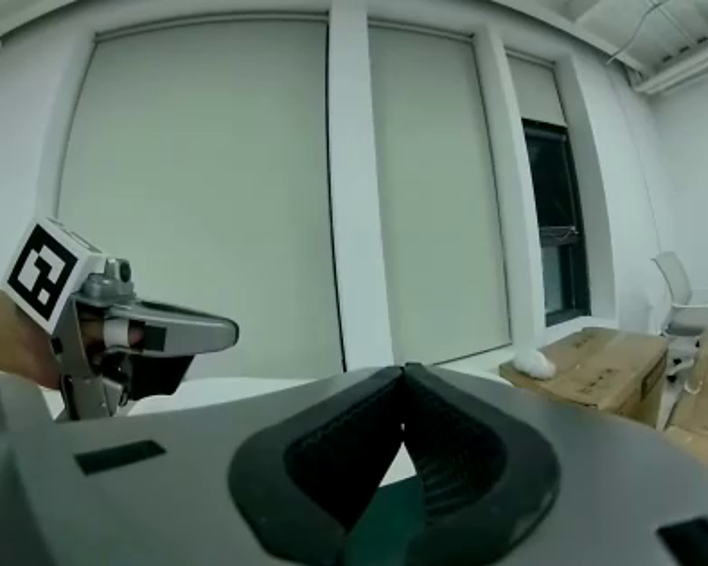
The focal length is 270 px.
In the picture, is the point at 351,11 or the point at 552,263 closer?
the point at 351,11

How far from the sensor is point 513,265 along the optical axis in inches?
55.93

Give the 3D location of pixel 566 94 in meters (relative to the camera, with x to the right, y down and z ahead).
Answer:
(1.690, -1.488, 1.425)

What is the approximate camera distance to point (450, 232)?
1.43m

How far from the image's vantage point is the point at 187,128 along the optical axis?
3.908 feet

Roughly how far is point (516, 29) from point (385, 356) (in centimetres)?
231.8

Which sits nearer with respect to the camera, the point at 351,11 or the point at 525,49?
the point at 351,11

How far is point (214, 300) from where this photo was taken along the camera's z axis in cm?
128.7

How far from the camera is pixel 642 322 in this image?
1539mm

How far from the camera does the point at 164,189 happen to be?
3.955ft

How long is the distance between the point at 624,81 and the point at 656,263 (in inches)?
79.63

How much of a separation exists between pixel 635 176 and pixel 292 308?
2831 millimetres

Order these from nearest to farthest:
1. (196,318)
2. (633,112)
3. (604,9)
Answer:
(196,318)
(604,9)
(633,112)

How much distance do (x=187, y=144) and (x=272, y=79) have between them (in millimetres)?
562

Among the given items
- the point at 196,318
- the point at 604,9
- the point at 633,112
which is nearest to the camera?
the point at 196,318

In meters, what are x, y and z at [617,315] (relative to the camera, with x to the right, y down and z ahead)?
(1.895, 0.336, 1.463)

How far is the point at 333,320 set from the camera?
137.5 cm

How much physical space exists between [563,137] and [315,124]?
191.0cm

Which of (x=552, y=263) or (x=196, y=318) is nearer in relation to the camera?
(x=196, y=318)

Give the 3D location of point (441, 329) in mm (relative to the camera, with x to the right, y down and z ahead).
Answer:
(473, 269, 1465)

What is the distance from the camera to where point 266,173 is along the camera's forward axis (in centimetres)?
127.3

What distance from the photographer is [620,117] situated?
1387mm

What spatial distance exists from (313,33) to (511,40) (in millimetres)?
1447
